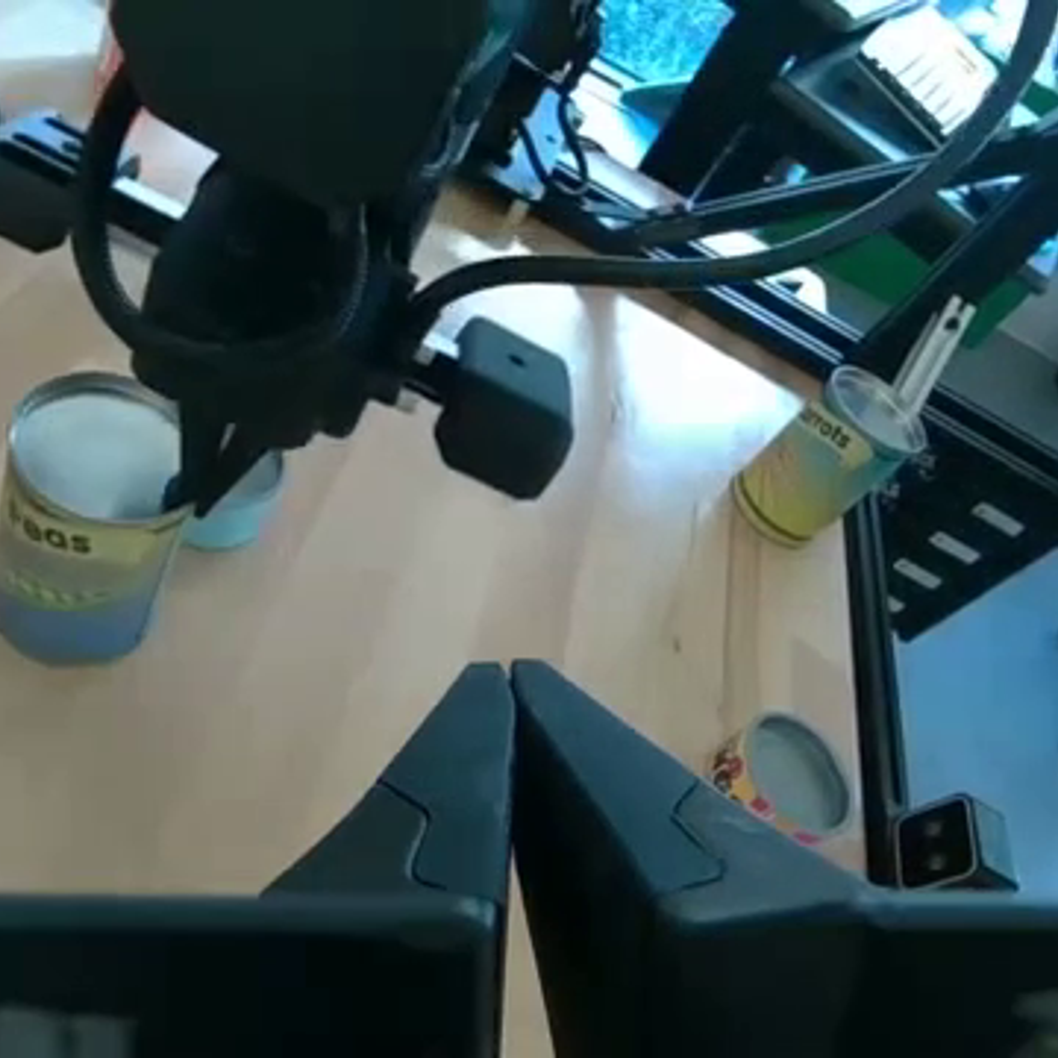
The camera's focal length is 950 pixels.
The span of the can seen at column 89, row 530 from edge to edge is 6cm.
The can seen at column 89, row 530 is at a depth of 31cm.
